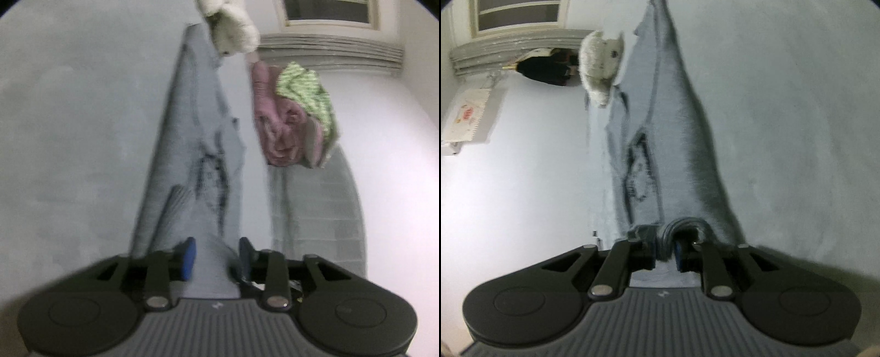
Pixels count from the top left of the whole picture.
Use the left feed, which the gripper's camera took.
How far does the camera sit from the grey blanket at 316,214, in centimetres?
Approximately 113.1 centimetres.

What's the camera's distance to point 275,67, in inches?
Approximately 45.8 inches.

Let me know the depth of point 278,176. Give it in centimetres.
Approximately 126.4 centimetres.

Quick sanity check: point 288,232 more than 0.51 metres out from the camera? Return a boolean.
True

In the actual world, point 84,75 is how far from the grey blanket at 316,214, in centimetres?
Approximately 125.1 centimetres.

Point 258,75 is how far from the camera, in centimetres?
Approximately 112.4 centimetres.

